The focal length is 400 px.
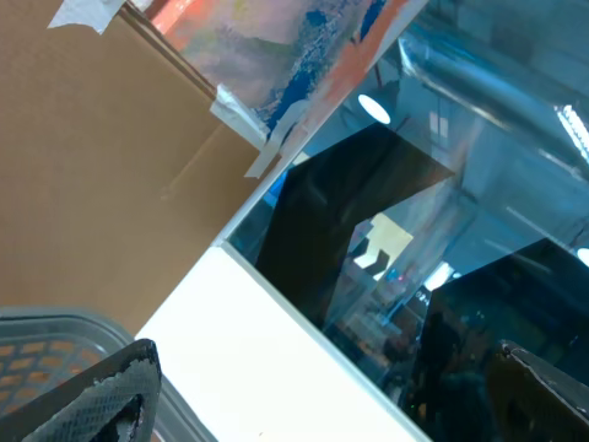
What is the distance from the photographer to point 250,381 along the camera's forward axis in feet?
2.63

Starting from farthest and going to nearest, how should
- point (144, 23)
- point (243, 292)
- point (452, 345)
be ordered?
point (243, 292) → point (452, 345) → point (144, 23)

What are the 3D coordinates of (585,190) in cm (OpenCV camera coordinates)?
(157.1, -16.2, 203.2)

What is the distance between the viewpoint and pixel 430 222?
2.582 ft

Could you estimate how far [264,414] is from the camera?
77.8 cm

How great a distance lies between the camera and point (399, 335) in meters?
0.75

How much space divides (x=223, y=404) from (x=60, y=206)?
0.49m

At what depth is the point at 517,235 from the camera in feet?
2.40

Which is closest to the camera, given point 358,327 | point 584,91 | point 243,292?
point 358,327

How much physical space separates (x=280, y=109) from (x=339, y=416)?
585 mm

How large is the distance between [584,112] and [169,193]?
222.3 centimetres

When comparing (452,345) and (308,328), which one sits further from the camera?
(308,328)

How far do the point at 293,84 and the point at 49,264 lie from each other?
49.9cm

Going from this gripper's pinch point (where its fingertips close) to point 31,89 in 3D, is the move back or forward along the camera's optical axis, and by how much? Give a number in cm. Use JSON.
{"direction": "forward", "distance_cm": 34.2}

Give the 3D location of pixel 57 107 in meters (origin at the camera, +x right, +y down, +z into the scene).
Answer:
(-0.269, -0.129, 0.468)

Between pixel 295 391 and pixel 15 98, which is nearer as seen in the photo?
pixel 15 98

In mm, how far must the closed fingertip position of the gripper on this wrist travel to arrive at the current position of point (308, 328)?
722

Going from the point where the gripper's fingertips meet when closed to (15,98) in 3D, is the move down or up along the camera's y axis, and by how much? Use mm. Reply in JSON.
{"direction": "up", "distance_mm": 162}

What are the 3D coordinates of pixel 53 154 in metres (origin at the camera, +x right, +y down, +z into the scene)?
(-0.291, -0.081, 0.499)

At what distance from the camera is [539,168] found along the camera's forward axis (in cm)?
214.1

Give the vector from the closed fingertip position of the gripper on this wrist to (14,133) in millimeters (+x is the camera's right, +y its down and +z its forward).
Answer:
(-311, -130, 358)

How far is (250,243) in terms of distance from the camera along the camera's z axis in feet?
2.95

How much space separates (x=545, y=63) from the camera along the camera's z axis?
207.2 centimetres

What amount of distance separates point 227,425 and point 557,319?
2.144 feet

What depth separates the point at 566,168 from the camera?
2076 millimetres

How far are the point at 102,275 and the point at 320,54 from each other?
1.823 feet

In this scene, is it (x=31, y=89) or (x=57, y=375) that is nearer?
(x=31, y=89)
